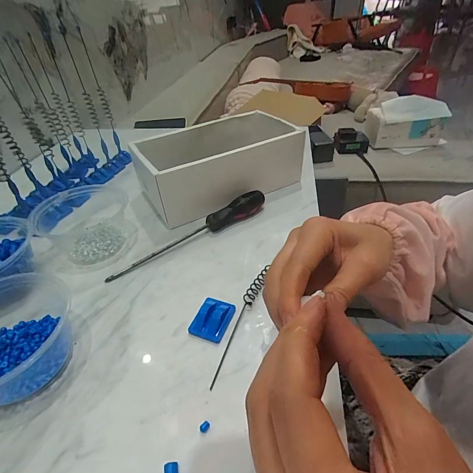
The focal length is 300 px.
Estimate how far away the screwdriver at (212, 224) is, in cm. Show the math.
Edge pixels: (106, 278), (264, 199)
True span parallel to the image plane ≈ 24.0 cm
Apparent span = √((264 - 106)² + (278 - 199)²) = 177 px
Depth = focal length × true span / apparent span = 300 × 24.0 / 177 = 40.7 cm
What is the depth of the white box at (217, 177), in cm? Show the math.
Edge pixels: (142, 189), (306, 134)
True span parallel to the image plane ≈ 28.8 cm
Apparent span = √((306 - 142)² + (189 - 134)²) = 173 px
Depth = focal length × true span / apparent span = 300 × 28.8 / 173 = 49.9 cm
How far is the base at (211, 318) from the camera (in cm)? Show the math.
Edge pixels: (221, 300), (202, 339)
True span parallel to the image plane ≈ 4.3 cm
Apparent span = √((221 - 202)² + (339 - 300)²) = 43 px
Depth = focal length × true span / apparent span = 300 × 4.3 / 43 = 30.0 cm
